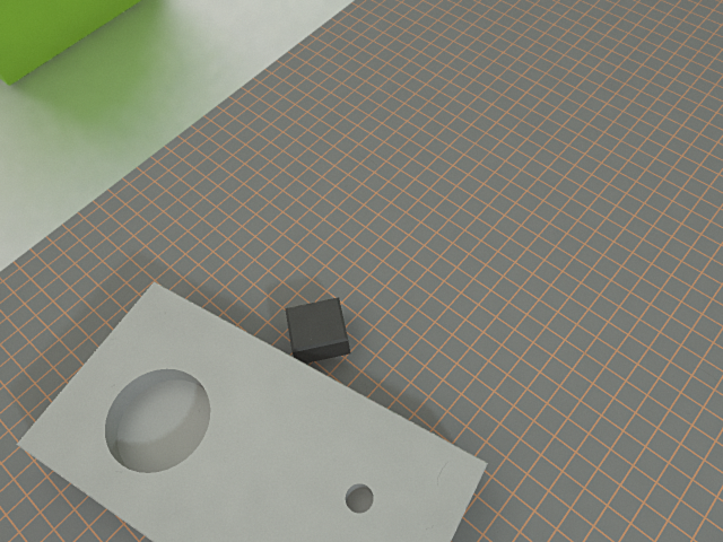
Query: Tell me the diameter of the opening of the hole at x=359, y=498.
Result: 0.01 m
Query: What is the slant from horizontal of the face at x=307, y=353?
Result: 88 deg
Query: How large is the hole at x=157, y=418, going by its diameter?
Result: 0.04 m
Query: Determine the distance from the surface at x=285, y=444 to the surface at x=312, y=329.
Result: 0.05 m
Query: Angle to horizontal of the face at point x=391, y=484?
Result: 0 deg
